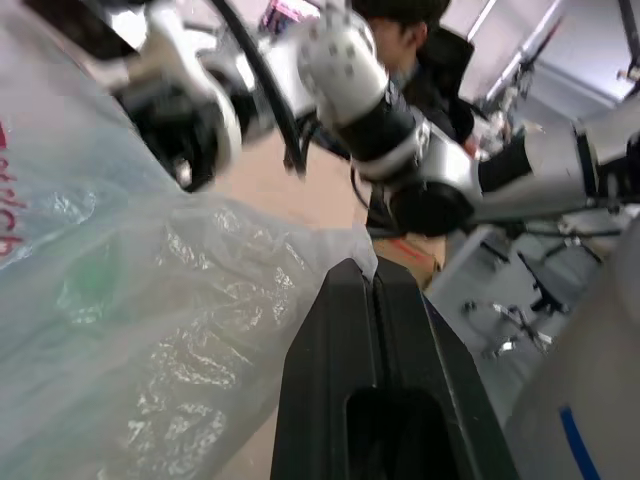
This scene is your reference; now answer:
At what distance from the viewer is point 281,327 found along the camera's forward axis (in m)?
0.09

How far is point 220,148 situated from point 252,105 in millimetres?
38

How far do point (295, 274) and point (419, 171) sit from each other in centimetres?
21.8

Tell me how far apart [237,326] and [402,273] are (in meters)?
0.04

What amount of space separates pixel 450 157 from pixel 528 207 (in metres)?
0.07

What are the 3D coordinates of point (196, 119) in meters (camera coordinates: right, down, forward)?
(-0.068, -0.066, 0.216)

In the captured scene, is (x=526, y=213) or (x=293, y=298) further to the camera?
(x=526, y=213)

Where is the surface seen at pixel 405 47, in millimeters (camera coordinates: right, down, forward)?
(201, -466, 952)

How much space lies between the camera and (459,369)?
0.06 metres

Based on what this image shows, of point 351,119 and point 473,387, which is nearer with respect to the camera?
point 473,387

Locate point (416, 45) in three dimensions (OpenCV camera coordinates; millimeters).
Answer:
(230, -477, 964)

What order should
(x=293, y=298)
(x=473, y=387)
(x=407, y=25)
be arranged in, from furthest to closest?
(x=407, y=25) > (x=293, y=298) > (x=473, y=387)

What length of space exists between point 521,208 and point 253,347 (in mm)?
266

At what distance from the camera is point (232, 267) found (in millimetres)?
103

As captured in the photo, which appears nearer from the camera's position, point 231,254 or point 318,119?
point 231,254

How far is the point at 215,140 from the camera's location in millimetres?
227

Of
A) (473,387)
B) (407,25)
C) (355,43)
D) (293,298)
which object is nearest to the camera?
(473,387)

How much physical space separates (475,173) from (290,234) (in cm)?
24.7

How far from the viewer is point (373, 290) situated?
78 millimetres

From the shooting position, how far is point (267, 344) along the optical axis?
91 millimetres

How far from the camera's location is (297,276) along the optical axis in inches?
3.87

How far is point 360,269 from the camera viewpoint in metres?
0.09

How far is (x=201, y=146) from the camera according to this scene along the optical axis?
8.73 inches
